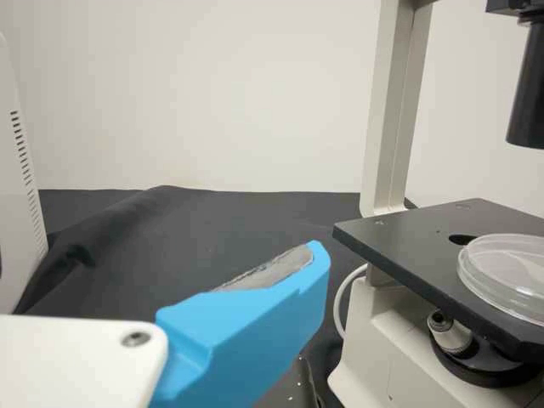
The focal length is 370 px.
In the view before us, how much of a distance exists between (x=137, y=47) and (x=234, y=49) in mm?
236

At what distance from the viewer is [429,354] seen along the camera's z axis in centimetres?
28.4

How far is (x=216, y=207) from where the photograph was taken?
0.871 m

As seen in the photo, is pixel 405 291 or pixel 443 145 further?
pixel 443 145

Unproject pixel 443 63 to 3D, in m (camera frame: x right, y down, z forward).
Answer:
(0.394, -0.323, 0.862)

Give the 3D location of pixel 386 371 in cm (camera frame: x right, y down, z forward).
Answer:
(9.6, 14.2, 31.5)

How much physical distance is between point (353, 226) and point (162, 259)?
1.362 feet

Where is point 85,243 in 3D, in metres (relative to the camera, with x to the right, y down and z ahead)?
(-0.309, 0.067, 0.616)

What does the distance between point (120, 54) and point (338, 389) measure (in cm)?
88.9

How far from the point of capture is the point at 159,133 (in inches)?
38.38

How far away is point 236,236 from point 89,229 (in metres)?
0.258

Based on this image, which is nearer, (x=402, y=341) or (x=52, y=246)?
(x=402, y=341)

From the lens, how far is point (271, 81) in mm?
908

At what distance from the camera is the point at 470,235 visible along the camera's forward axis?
0.287 m

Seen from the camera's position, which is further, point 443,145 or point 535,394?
point 443,145

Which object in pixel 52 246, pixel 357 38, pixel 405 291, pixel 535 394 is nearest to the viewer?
pixel 535 394

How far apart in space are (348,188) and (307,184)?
10.8cm

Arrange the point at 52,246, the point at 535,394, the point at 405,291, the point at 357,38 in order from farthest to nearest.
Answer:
the point at 357,38 → the point at 52,246 → the point at 405,291 → the point at 535,394

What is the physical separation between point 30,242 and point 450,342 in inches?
22.34

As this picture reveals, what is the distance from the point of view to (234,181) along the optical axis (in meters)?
1.003

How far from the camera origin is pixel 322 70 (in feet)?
2.924

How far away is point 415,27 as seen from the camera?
32.2cm

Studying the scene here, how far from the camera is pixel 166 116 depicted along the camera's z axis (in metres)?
0.958
